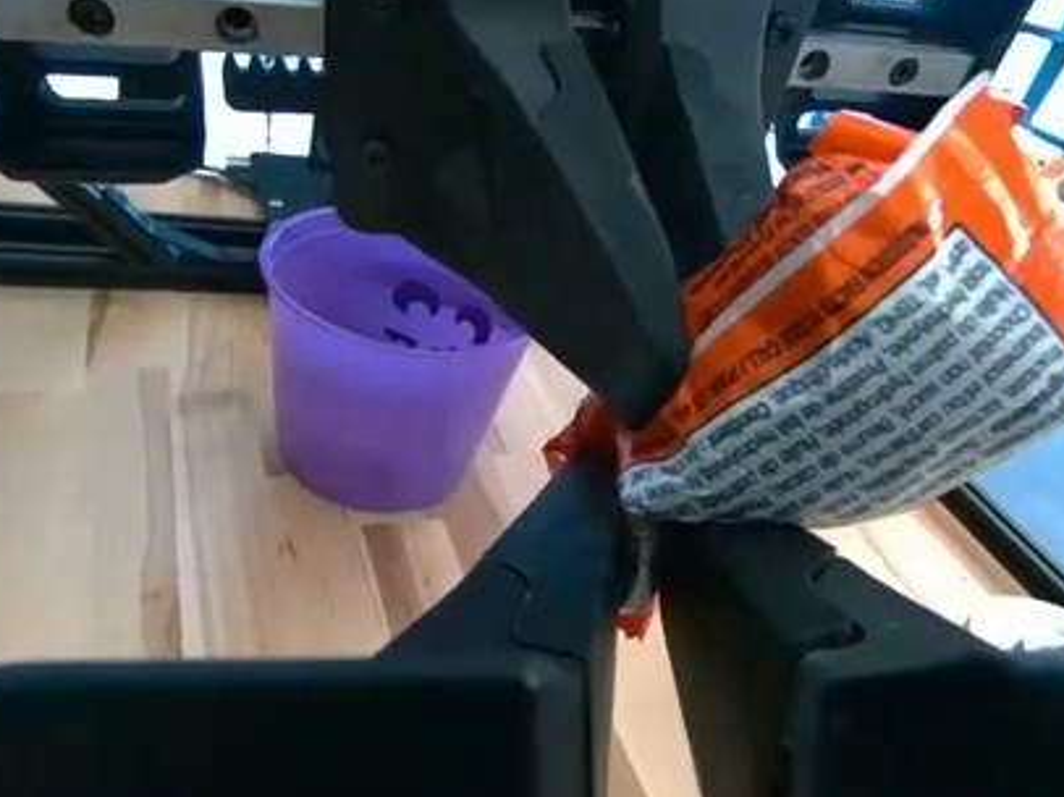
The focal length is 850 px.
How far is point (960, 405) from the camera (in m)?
0.082
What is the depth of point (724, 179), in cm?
10.4
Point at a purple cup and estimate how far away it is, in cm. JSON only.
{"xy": [394, 349], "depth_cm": 38.5}
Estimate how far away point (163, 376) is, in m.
0.494
